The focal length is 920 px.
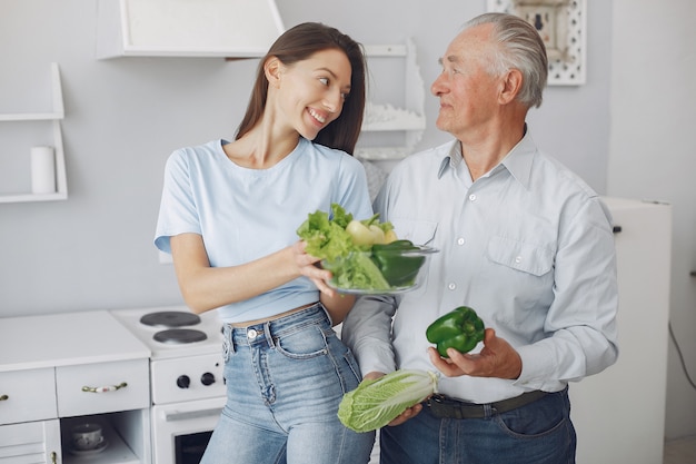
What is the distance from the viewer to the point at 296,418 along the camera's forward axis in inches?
69.9

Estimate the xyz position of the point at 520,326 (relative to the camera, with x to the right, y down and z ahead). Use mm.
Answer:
(359, 196, 1916)

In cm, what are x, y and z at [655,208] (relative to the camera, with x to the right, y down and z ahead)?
(124, -9, 371)

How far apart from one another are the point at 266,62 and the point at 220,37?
106 cm

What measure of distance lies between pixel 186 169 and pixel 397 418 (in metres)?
0.66

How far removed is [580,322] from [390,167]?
6.25ft

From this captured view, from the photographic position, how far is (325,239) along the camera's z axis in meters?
1.58

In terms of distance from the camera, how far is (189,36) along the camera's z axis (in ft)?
9.38

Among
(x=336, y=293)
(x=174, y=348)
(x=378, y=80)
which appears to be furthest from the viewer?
(x=378, y=80)

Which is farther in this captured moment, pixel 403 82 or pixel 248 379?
pixel 403 82

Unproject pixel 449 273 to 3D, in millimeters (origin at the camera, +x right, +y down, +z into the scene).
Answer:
(214, 86, 1936)

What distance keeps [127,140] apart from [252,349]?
1.71 metres

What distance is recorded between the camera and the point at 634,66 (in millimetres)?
4164

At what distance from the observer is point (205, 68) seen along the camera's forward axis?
3371mm

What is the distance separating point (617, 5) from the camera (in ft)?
13.4

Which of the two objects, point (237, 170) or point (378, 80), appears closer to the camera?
point (237, 170)

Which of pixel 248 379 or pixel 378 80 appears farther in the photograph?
pixel 378 80

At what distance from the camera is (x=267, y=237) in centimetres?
180

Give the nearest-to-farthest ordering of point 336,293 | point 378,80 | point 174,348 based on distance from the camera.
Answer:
point 336,293, point 174,348, point 378,80

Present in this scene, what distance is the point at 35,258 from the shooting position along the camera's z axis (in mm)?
3227

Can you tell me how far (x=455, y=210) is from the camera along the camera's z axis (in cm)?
196

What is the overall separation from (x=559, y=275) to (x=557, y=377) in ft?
0.68

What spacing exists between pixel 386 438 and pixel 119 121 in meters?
1.73
